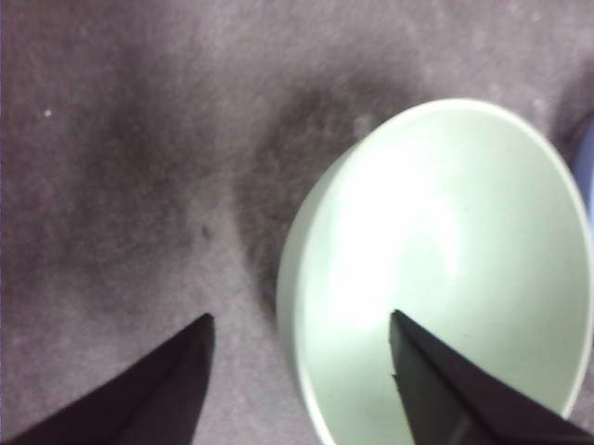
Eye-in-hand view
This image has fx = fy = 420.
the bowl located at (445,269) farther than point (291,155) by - 3 centimetres
